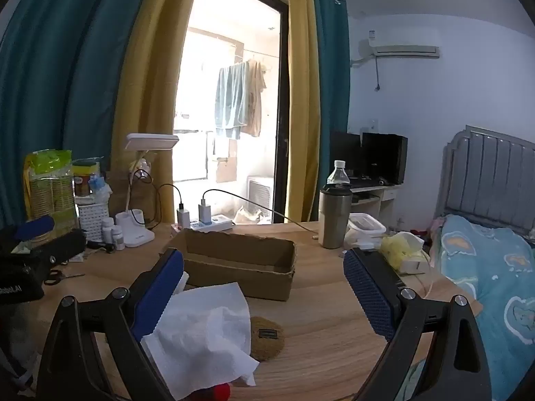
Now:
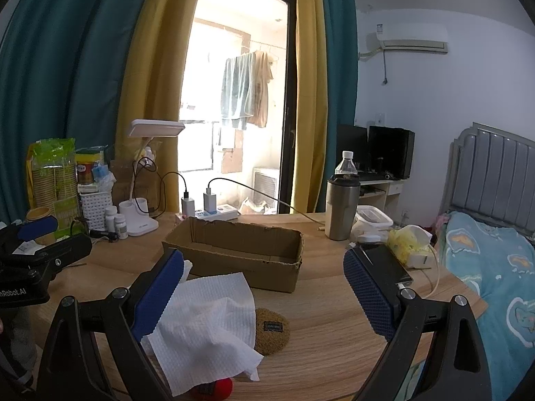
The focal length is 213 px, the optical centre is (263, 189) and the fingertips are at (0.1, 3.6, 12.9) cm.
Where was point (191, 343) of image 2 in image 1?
[189, 350]
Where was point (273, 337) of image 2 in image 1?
[268, 344]
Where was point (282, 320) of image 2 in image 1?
[276, 328]
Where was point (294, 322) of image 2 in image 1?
[289, 329]
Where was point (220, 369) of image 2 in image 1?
[218, 375]
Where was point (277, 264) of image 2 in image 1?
[271, 274]
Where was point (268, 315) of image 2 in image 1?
[262, 323]
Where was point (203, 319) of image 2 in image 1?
[200, 327]
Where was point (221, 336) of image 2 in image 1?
[218, 344]
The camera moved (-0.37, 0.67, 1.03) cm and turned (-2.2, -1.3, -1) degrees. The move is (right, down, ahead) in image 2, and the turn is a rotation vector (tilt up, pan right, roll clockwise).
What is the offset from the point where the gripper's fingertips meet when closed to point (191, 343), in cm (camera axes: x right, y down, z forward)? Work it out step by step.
Match in image 1: (189, 350)
Lens distortion: too large to triangulate
Depth by eye ≈ 18.1 cm
Right of the camera ≈ -8.0 cm
Down from the camera ≈ 17.3 cm
Offset = (right, down, depth) − fingertips = (-8.0, 17.3, 18.1) − (0.1, 3.6, 12.9) = (-8.1, 13.7, 5.2) cm
Between the fingers? no
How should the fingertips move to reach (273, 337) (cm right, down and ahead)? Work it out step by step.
Match in image 1: (268, 344)
Lens distortion: too large to triangulate
Depth by eye ≈ 21.8 cm
Right of the camera ≈ 1.3 cm
Down from the camera ≈ 18.4 cm
Offset = (right, down, depth) − fingertips = (1.3, 18.4, 21.8) − (0.1, 3.6, 12.9) = (1.2, 14.8, 8.9) cm
Between the fingers? no
